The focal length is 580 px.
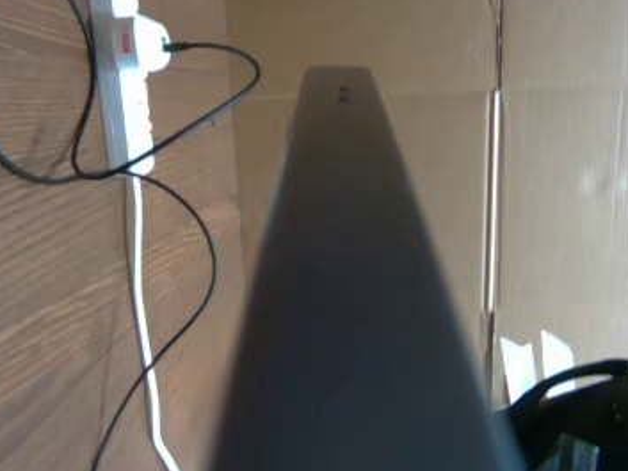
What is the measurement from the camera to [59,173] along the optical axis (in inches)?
19.03

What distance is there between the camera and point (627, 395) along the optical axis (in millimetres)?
235

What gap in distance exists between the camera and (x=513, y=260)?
1.01 metres

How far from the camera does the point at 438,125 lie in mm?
974

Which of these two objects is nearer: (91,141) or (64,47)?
(64,47)

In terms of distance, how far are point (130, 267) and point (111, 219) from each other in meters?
0.06

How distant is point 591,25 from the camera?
905mm

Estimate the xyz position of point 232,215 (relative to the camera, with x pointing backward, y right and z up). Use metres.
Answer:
(-0.998, -0.142, 0.034)

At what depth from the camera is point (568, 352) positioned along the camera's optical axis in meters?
1.04

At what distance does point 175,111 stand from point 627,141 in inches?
27.94

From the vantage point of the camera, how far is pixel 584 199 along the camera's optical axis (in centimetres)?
96.8

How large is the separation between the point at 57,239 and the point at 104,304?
0.324 feet

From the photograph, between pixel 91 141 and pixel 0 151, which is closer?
pixel 0 151

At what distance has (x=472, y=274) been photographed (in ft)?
3.36

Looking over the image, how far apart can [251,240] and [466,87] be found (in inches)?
18.11

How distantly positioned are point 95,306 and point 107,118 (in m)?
0.18

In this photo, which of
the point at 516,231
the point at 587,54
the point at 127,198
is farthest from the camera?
the point at 516,231

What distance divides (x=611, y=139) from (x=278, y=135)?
0.55 m

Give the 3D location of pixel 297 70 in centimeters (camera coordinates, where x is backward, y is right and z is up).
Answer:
(-98.8, -2.8, 28.4)

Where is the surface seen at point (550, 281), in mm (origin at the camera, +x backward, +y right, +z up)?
(-1010, 409, -80)

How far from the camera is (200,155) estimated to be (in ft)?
2.77

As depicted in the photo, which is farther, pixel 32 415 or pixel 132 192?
pixel 132 192

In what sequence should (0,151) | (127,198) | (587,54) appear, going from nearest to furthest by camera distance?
1. (0,151)
2. (127,198)
3. (587,54)
